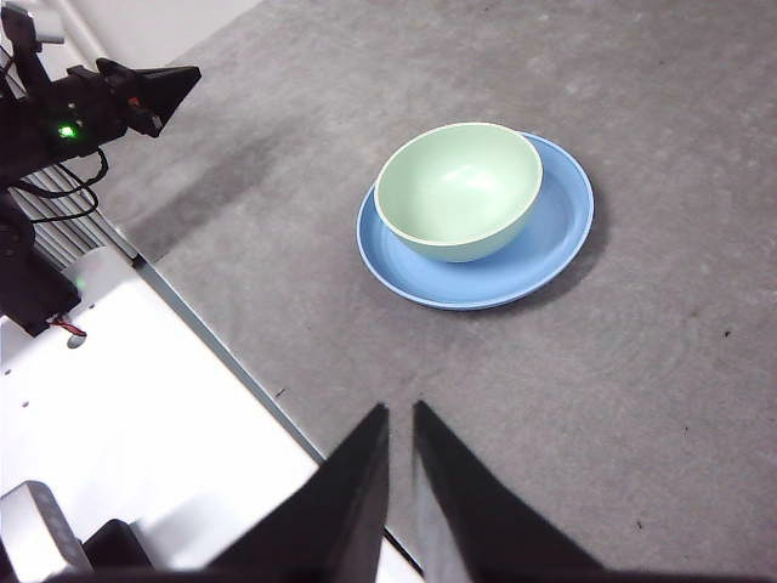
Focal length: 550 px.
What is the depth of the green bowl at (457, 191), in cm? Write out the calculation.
Real size ≈ 13.4 cm
Edges: (405, 244), (517, 132)
Size in the image = sqrt((517 - 405)^2 + (244 - 132)^2) = 158 px
Distance = focal length * real size / size in the image = 550 * 13.4 / 158 = 46.6 cm
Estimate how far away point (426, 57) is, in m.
0.643
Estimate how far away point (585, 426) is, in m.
0.365
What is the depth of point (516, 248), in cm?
44.9
